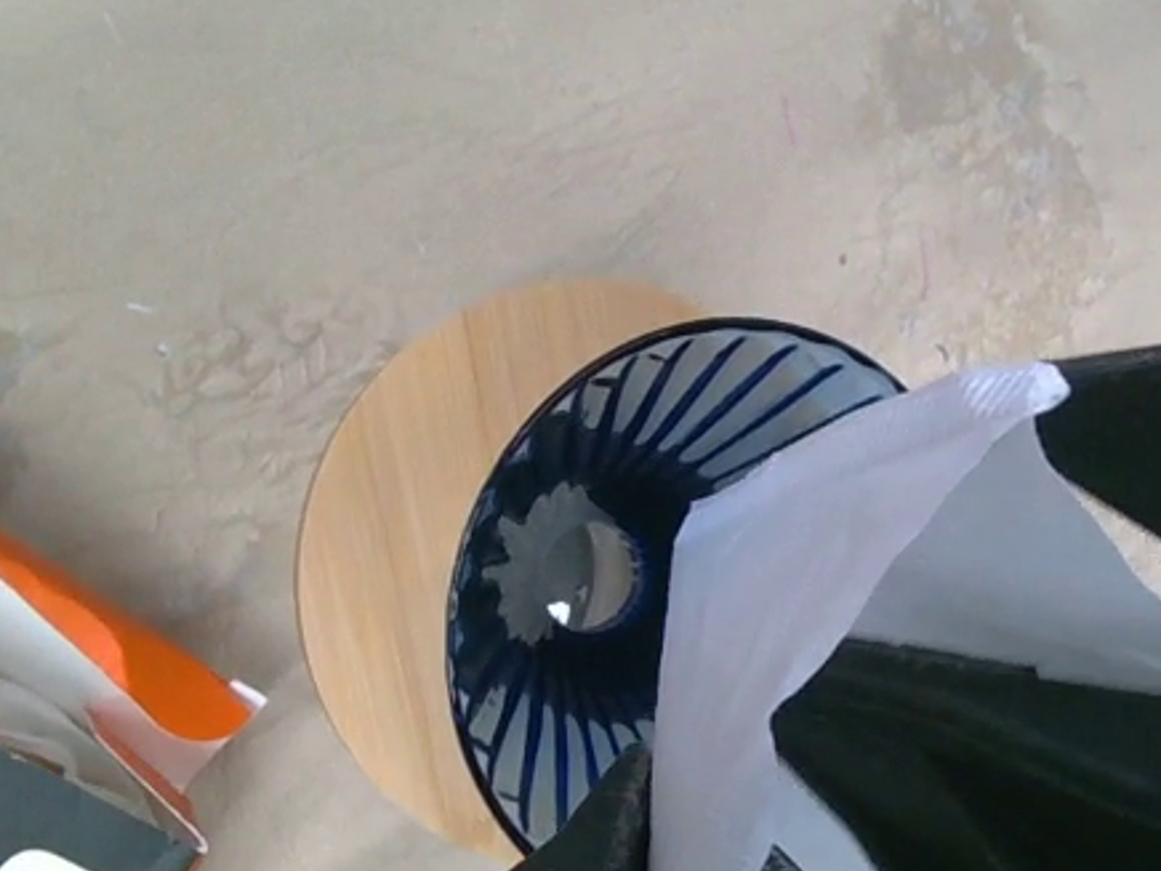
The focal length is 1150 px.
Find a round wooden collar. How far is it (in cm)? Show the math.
Pixel: (432, 422)
Endpoints: (376, 785), (544, 282)
Size in pixels = sqrt((544 - 376)^2 + (785 - 282)^2) = 530 px
Actual size: about 10.1 cm
Depth = focal length * actual size / size in pixels = 1150 * 10.1 / 530 = 21.9 cm
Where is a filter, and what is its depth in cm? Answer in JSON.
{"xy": [722, 387], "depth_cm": 19.2}
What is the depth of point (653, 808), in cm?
12.0
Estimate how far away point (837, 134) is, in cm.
41.5
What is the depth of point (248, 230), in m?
0.329
